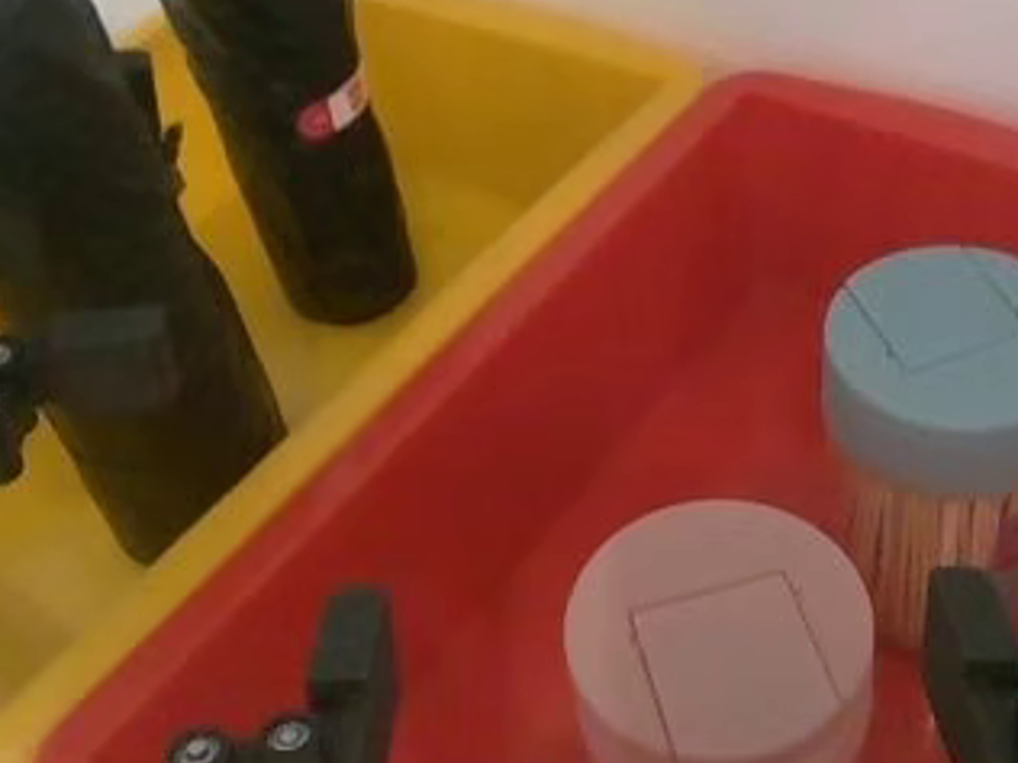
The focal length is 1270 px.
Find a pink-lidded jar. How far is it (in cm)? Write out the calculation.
Position in the image: (716, 619)
Opposite edges: (575, 687), (871, 687)
Size in pixels = 871 - 575 = 296 px
True size: about 4.5 cm
Depth = focal length * true size / size in pixels = 1270 * 4.5 / 296 = 19.3 cm
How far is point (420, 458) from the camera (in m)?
0.262
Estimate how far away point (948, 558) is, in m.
0.252
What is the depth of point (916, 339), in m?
0.240
